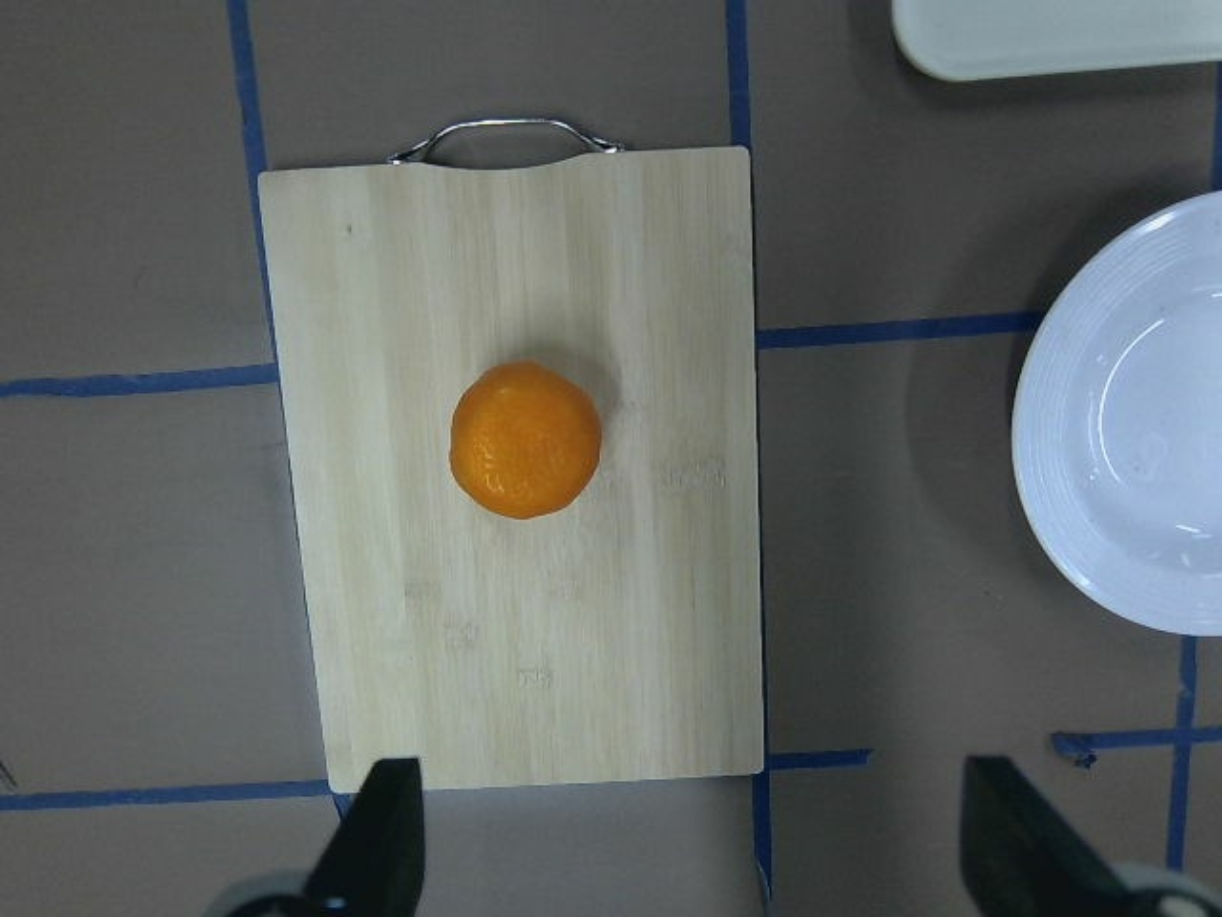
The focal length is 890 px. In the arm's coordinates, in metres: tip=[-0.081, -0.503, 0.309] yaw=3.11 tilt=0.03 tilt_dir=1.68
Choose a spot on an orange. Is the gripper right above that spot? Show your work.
Orange: pixel (526, 438)
Where the gripper would land: (641, 486)
Error right in the picture ≈ -0.052 m
Error up in the picture ≈ 0.035 m
Picture right, in the arm's axes = (cos(yaw), sin(yaw)) = (cos(3.11), sin(3.11)) = (-1.000, 0.032)
Picture up, in the arm's axes = (-sin(yaw), cos(yaw)) = (-0.032, -1.000)
Move = error right × picture right + error up × picture up = -0.052 × (-1.000, 0.032) + 0.035 × (-0.032, -1.000) = (0.051, -0.037) m
New position = tip + move = (-0.081, -0.503) + (0.051, -0.037) = (-0.030, -0.540) m
Length of the move = √(0.051² + (-0.037)²) = 0.063 m
Lined up (within 0.02 m)? 0.063 ≥ 0.02, so no
